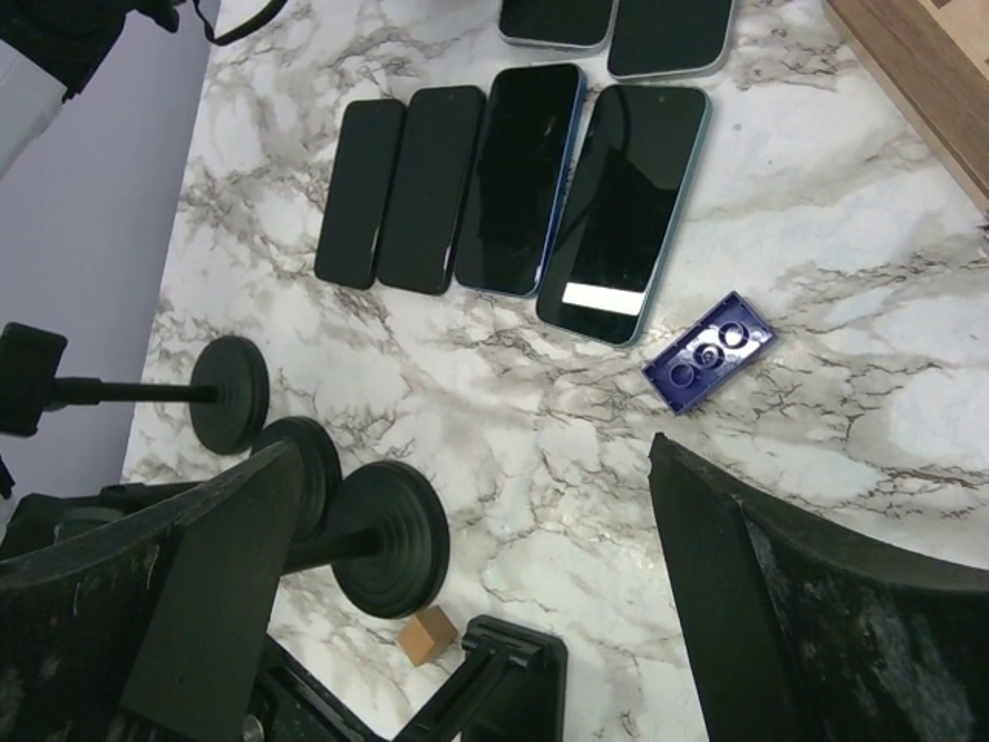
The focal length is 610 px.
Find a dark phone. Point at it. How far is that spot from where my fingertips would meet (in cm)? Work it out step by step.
Where the fingertips would meet: at (473, 454), depth ≈ 14.9 cm
Dark phone: at (533, 101), depth ≈ 38.6 cm
Ahead = object depth − fingertip depth = 38.6 − 14.9 = 23.7 cm
Right of the fingertips ≈ 2.9 cm
Down from the fingertips ≈ -19.4 cm
Straight-line distance = √(ahead² + right² + down²) = √(23.7² + 2.9² + (-19.4)²) = 30.8 cm
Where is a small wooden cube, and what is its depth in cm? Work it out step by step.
Location: (427, 634)
Edges: (405, 651), (447, 620)
Span in pixels = √((447 − 405)² + (651 − 620)²) = 52 px
Actual span ≈ 3.3 cm
Depth = focal length × actual span / span in pixels = 610 × 3.3 / 52 = 38.7 cm
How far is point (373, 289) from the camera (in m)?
0.47
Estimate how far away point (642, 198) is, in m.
0.34
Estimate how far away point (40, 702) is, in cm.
6.5
